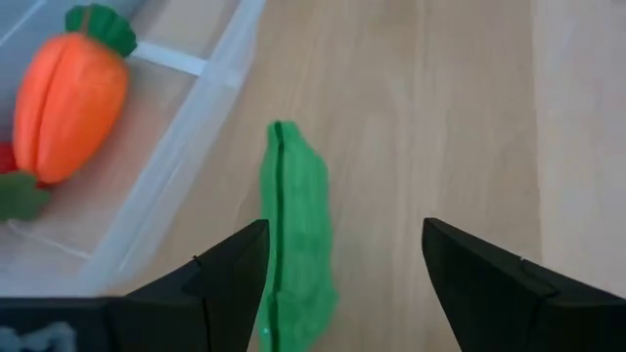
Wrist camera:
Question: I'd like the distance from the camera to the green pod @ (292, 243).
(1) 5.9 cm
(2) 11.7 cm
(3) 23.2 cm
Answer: (2)

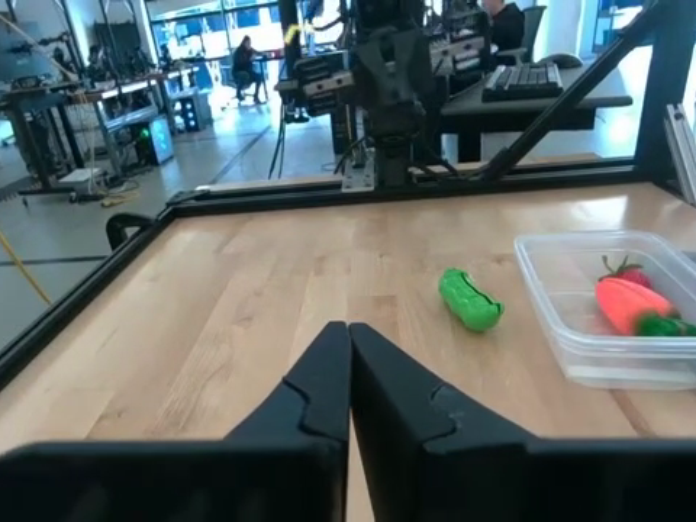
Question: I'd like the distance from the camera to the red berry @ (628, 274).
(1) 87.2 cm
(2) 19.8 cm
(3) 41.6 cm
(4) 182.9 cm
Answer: (3)

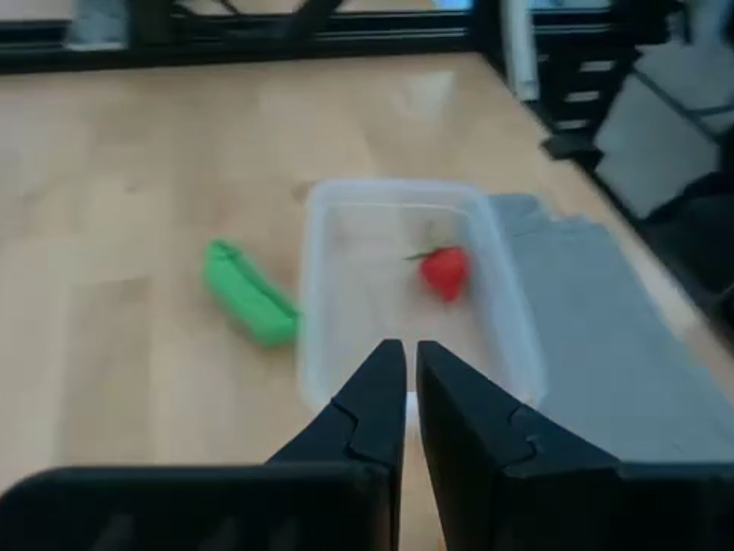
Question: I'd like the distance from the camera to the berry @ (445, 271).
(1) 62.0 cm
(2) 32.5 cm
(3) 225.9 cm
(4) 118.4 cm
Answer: (2)

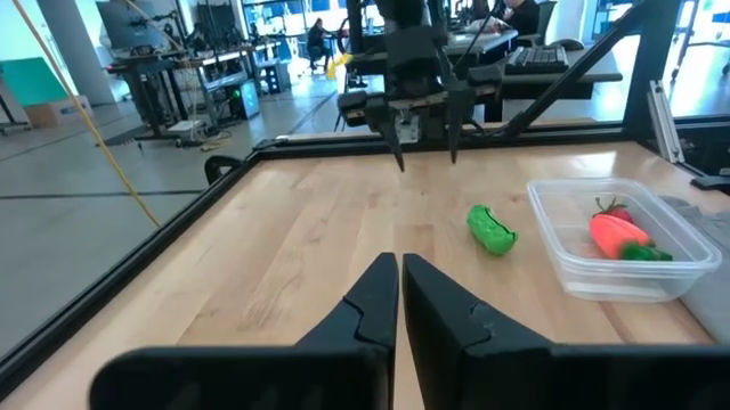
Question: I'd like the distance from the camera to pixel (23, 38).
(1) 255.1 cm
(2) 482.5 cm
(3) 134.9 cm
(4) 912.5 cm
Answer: (2)

